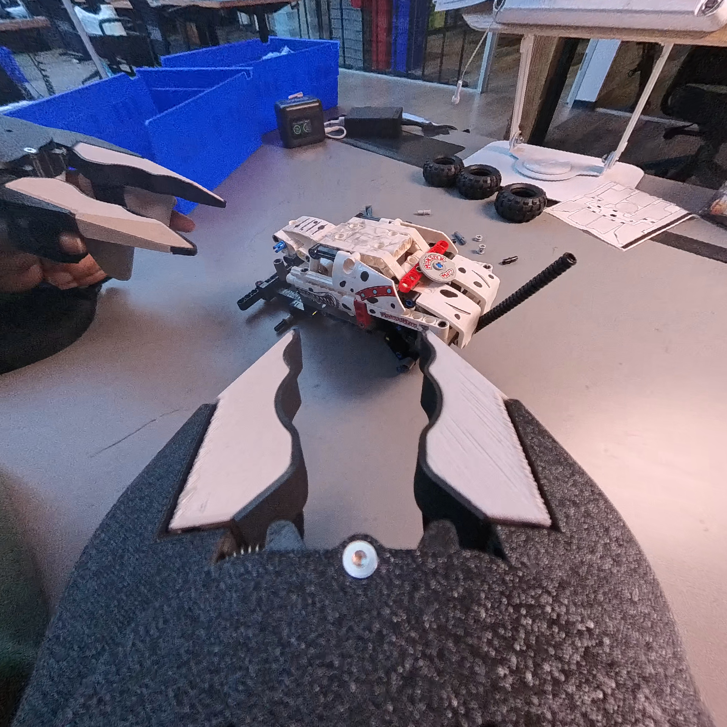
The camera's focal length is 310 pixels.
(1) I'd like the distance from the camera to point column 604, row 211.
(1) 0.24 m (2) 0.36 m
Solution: 2
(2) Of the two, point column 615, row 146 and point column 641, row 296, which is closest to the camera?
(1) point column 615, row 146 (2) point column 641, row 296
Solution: 2
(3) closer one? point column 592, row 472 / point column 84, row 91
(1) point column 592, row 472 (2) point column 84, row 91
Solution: 1
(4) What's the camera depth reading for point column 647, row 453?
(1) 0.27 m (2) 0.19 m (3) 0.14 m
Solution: 2
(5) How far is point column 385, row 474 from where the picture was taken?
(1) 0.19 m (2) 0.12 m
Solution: 1
